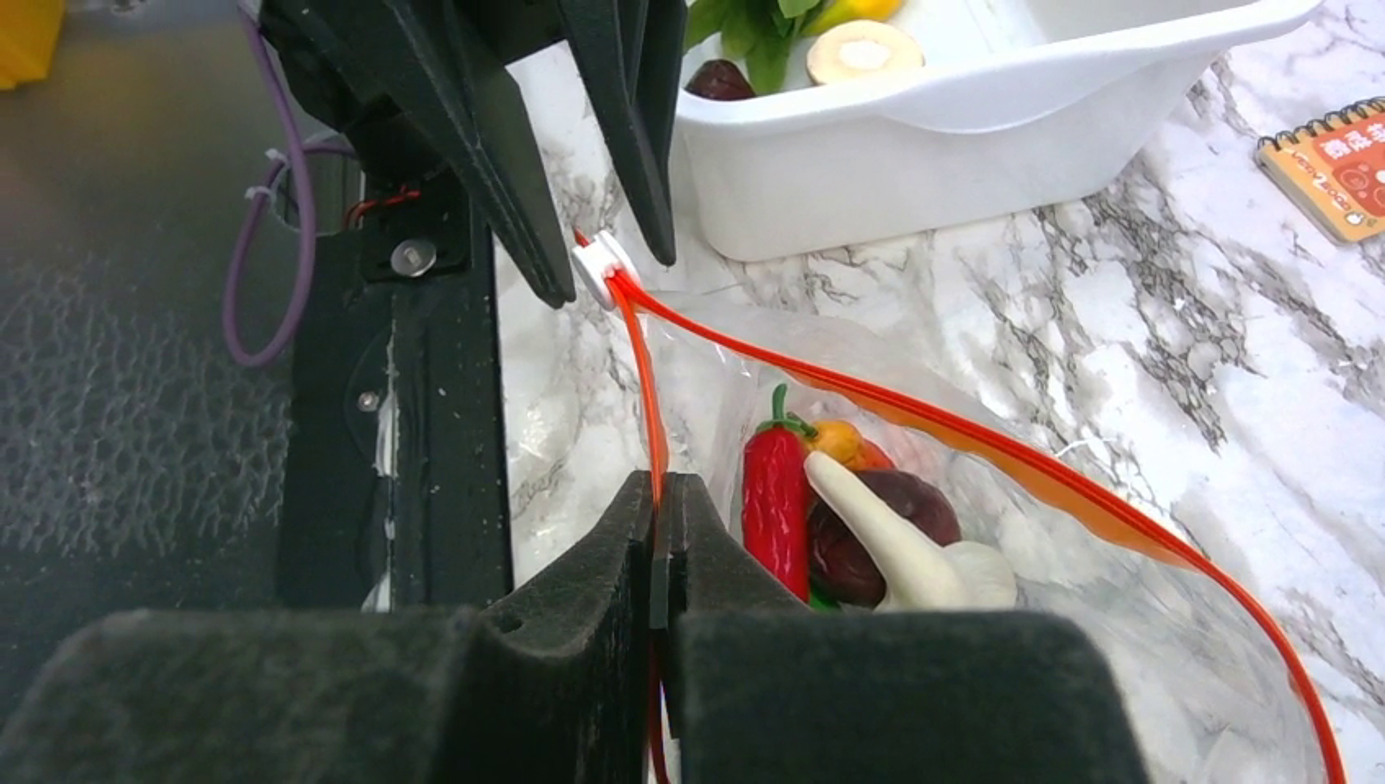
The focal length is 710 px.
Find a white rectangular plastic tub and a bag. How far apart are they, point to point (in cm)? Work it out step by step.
White rectangular plastic tub: at (868, 159), depth ≈ 34.5 cm
Bag: at (1224, 706), depth ≈ 31.9 cm
Offset across the image ≈ 30.1 cm
Depth offset = 34.5 − 31.9 = 2.6 cm
Straight-line distance = √(offset across the image² + depth offset²) = √(30.1² + 2.6²) = 30.2 cm
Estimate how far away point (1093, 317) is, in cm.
40.8
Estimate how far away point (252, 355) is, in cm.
40.0
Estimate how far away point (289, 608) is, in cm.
37.3
